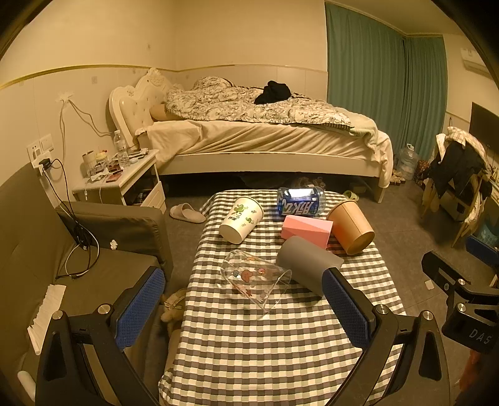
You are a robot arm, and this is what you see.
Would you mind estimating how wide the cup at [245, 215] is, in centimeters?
5.7 centimeters.
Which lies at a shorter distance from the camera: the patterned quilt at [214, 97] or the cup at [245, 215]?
The cup.
